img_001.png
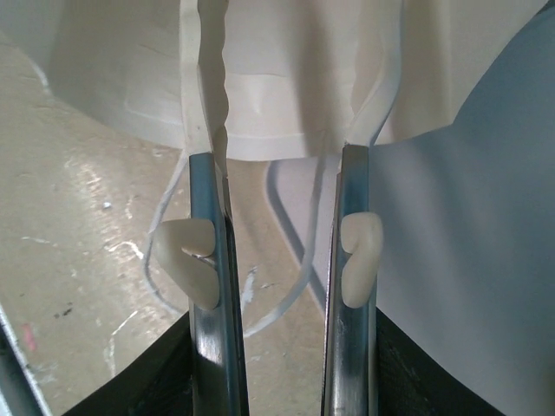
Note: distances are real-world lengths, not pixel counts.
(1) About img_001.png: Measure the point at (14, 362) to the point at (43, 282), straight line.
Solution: 56 millimetres
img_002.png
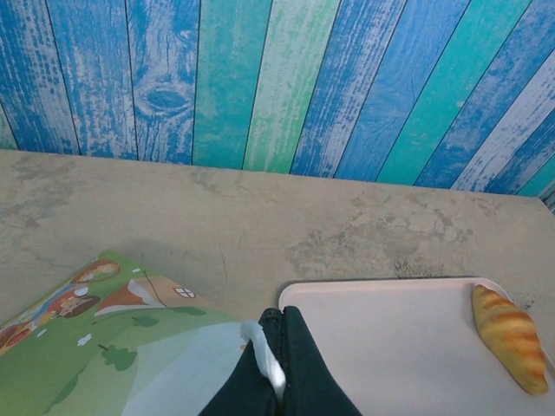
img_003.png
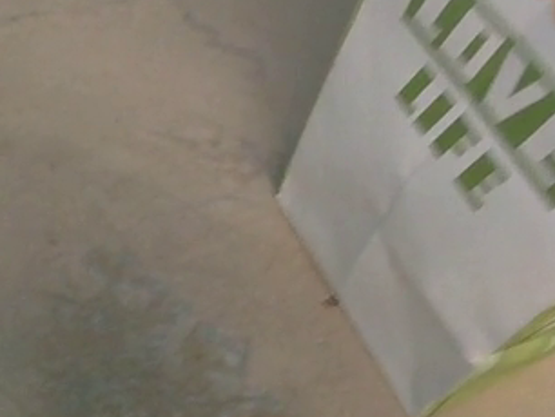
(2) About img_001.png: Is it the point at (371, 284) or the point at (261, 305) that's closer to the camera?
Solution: The point at (371, 284)
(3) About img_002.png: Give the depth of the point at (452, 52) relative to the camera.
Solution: 542 millimetres
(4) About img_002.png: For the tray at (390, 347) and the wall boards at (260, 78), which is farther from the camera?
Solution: The wall boards
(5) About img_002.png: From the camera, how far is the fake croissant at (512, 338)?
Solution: 451 millimetres
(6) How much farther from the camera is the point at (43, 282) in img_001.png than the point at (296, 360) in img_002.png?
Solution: 158 millimetres
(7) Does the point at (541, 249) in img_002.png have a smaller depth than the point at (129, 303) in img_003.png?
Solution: No
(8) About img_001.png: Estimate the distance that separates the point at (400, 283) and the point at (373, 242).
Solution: 175 millimetres
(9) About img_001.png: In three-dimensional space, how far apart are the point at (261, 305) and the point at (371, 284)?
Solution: 166 millimetres
